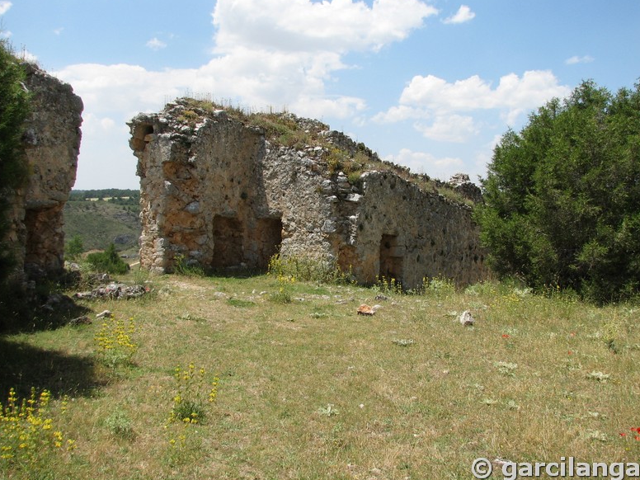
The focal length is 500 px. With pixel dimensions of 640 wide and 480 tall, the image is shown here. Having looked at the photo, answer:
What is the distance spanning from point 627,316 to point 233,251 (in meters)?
11.2

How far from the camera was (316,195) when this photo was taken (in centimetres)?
1467

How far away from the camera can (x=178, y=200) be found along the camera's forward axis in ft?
46.5

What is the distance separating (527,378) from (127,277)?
9888 mm

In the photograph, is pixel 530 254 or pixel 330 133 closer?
pixel 530 254

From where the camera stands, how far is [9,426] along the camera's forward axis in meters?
4.44

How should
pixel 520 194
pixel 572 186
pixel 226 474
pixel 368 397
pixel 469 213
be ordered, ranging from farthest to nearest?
pixel 469 213
pixel 520 194
pixel 572 186
pixel 368 397
pixel 226 474

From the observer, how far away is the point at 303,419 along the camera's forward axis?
17.7ft

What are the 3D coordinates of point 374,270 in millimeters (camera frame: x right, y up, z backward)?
(1666, -939, -15287)

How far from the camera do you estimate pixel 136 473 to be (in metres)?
4.16

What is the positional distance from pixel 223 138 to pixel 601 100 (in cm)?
1054

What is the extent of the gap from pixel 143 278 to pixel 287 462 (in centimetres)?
908

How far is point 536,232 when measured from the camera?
1182 centimetres

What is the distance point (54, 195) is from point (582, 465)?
11.0 meters

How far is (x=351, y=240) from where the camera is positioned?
46.7 ft

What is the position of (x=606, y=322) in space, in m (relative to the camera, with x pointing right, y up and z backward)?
(4.97, -1.44, -8.74)

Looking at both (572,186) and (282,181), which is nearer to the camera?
(572,186)

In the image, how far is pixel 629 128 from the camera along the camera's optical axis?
11609 millimetres

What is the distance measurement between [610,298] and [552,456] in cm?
742

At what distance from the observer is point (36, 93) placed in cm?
1050

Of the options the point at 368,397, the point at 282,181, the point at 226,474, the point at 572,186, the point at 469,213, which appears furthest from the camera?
the point at 469,213

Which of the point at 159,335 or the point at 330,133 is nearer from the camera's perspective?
the point at 159,335

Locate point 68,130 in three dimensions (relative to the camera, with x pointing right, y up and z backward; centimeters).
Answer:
(-566, 245, -1124)
